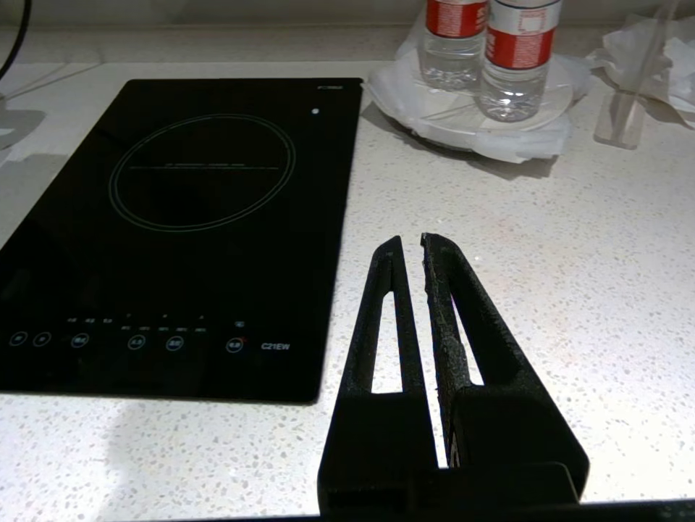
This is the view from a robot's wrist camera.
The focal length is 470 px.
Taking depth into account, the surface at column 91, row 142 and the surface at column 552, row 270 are 0.517 m apart.
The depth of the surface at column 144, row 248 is 0.439 m.
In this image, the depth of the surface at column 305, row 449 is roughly 0.314 m.
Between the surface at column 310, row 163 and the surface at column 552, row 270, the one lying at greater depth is the surface at column 310, row 163.
